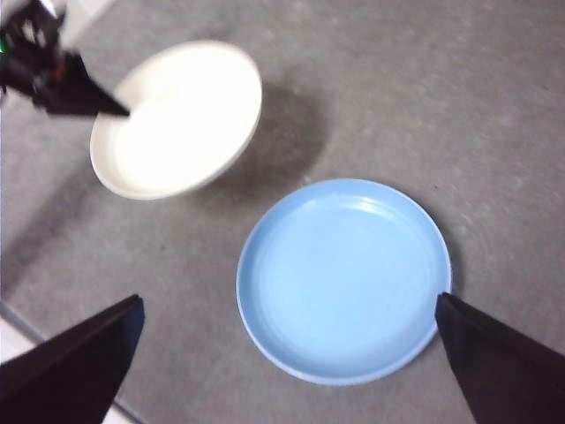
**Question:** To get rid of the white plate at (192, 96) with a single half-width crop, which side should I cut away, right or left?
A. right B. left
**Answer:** B.

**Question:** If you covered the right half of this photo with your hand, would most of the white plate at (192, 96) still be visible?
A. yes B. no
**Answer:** A.

